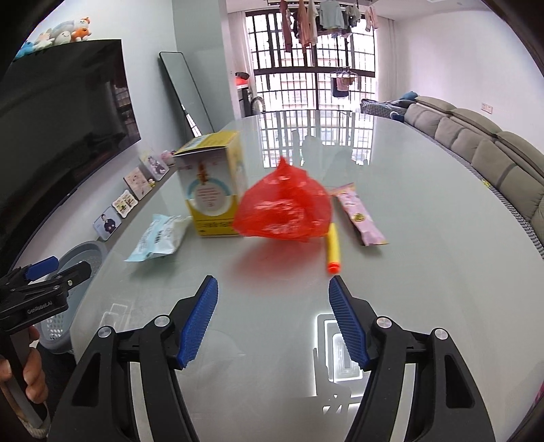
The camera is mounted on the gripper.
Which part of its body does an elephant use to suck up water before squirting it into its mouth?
An elephant uses its trunk to suck up water.
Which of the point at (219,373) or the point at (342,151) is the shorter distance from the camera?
the point at (219,373)
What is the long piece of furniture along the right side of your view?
It is a long sofa with grey-brown cushions.
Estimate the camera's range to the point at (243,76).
254.1 centimetres
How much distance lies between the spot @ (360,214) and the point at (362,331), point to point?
20.2 centimetres
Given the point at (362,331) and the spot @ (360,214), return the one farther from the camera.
the spot @ (360,214)
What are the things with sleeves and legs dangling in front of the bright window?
Hanging clothes
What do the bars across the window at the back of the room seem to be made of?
The window bars look like they are made of metal.
